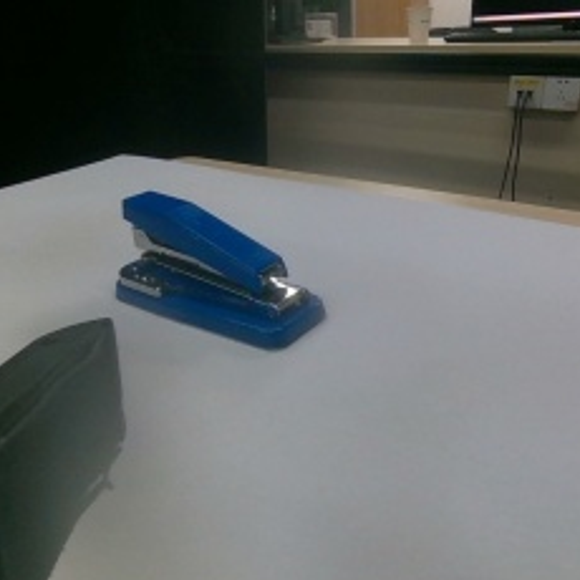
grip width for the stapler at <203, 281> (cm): 5.6
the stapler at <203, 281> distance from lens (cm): 31.4
